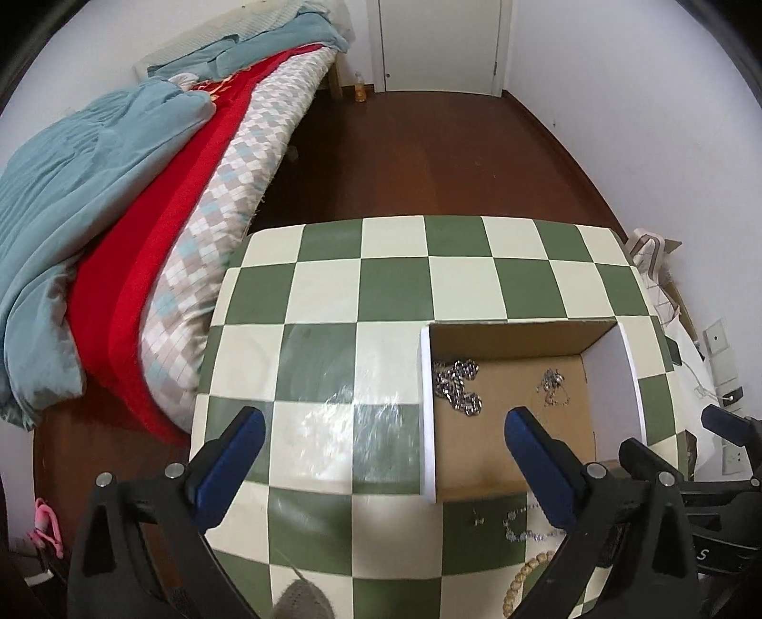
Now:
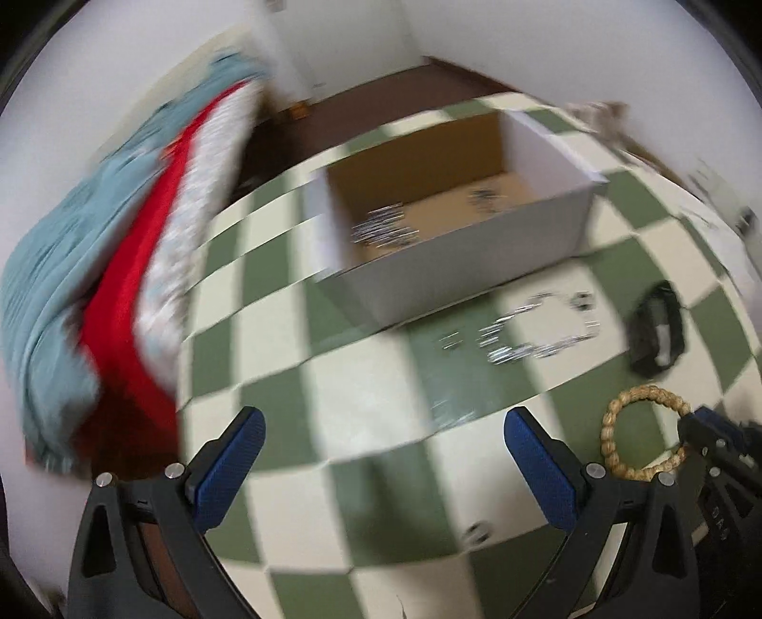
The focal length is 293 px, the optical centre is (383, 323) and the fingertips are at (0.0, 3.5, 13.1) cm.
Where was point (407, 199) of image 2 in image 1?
[484, 356]
